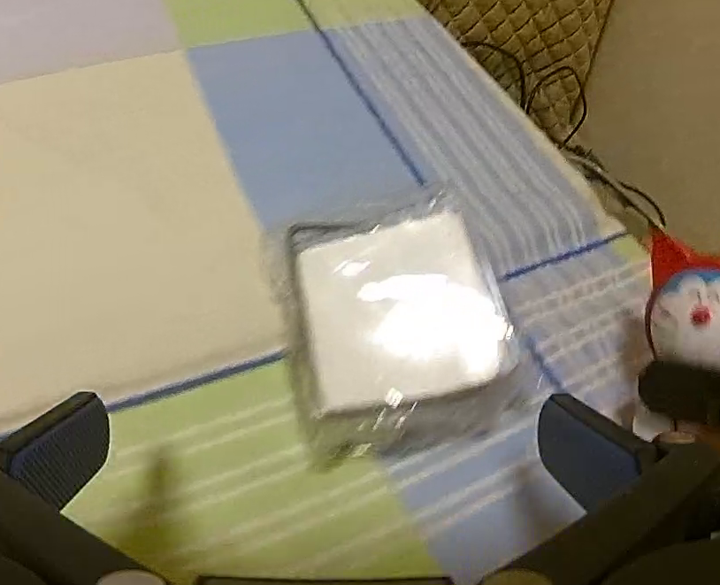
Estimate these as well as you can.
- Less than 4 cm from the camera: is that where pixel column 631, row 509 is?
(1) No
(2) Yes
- (1) No
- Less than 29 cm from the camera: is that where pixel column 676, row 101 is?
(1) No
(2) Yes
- (1) No
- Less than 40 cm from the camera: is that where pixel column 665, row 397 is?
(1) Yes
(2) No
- (1) Yes
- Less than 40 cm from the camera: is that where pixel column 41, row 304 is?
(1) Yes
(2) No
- (1) Yes
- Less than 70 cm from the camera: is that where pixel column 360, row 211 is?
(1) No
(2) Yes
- (2) Yes
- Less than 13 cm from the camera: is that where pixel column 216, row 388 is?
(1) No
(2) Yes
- (1) No
